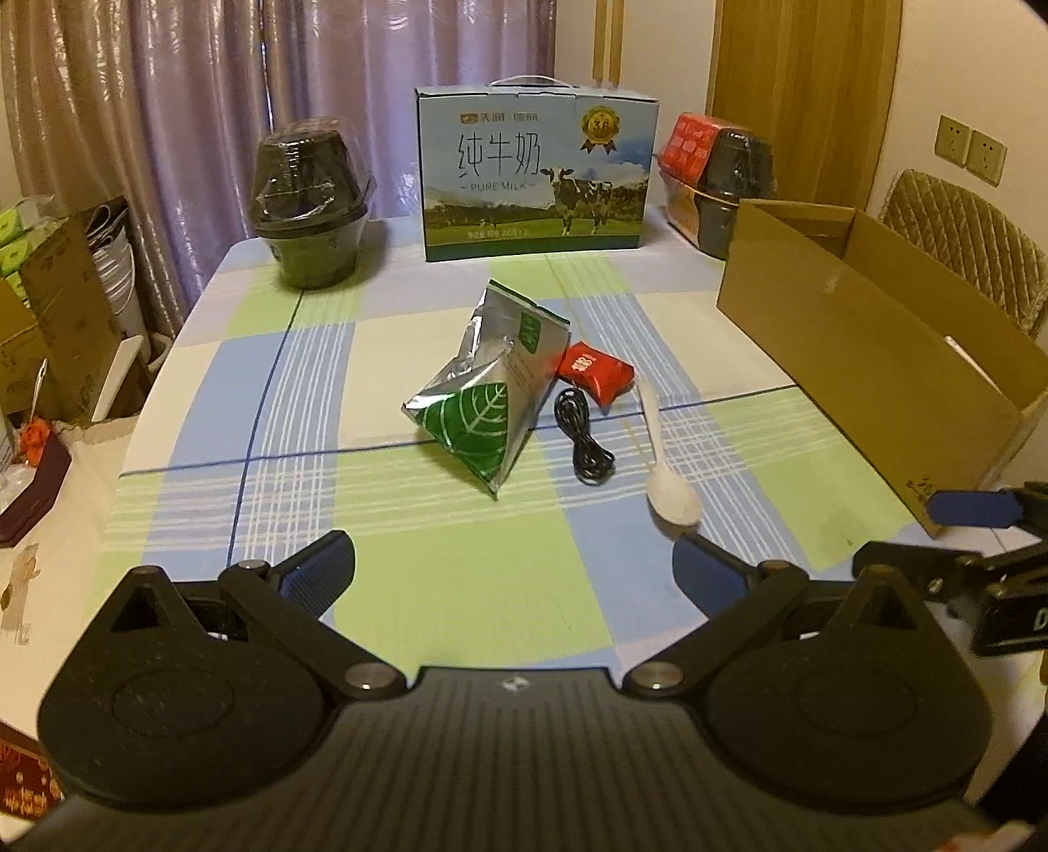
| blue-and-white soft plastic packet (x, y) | not in this picture |
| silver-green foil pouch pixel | <488, 400> |
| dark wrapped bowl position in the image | <312, 207> |
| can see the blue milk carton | yes |
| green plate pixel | no green plate visible |
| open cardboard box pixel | <872, 348> |
